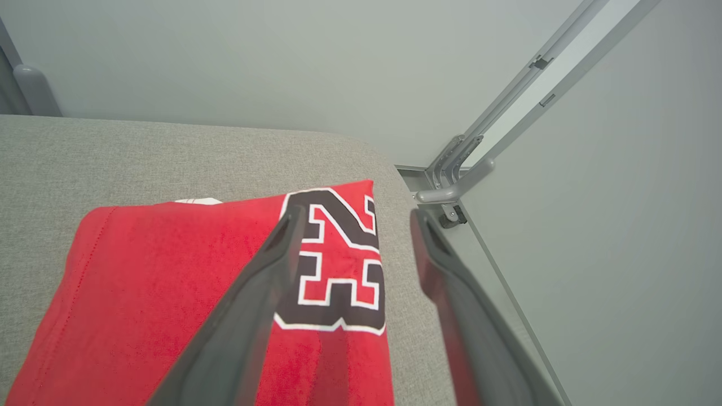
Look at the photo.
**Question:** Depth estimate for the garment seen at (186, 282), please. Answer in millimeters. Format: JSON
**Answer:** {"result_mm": 169}

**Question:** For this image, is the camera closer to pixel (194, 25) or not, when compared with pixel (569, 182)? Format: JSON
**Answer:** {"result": true}

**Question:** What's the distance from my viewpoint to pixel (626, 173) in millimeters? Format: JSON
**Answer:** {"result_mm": 505}

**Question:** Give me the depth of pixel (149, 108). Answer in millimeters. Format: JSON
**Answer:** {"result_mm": 531}

